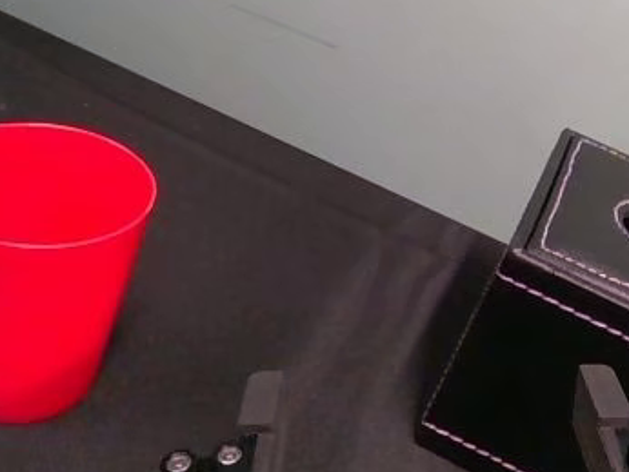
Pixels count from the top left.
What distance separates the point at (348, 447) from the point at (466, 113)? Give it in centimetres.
They're about 47.9cm apart.
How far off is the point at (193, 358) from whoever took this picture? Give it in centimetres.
28.7cm, roughly.
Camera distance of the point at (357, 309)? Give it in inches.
It's roughly 13.1in from the lens.
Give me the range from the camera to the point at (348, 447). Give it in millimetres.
The depth is 270mm.
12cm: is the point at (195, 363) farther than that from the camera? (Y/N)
Y
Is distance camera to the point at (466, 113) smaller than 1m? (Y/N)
Y
